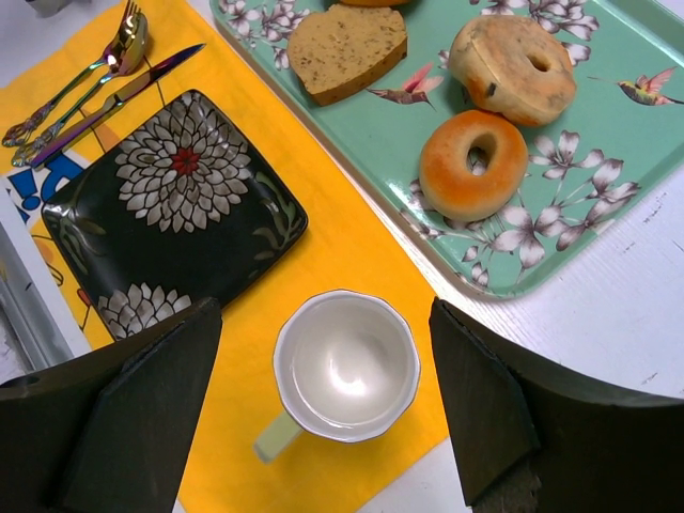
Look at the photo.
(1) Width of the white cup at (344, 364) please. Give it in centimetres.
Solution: 7.8 cm
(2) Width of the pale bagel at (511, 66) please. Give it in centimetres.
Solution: 10.6 cm
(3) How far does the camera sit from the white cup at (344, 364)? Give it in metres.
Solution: 0.334 m
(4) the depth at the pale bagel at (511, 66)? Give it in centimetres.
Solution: 32.7 cm
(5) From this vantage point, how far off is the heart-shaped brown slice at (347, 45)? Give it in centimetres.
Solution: 39.0 cm
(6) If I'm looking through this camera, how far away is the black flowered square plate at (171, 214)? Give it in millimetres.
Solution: 386 mm
